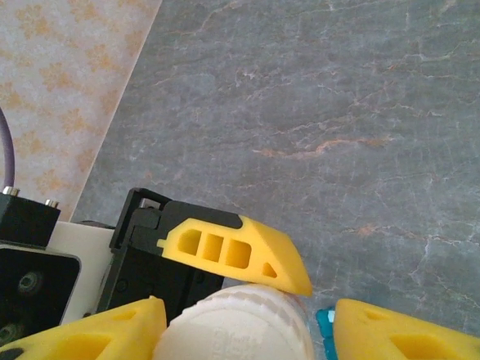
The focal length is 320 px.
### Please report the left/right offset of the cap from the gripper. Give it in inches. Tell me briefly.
The lateral offset of the cap from the gripper fingertips is 0.2 inches left.

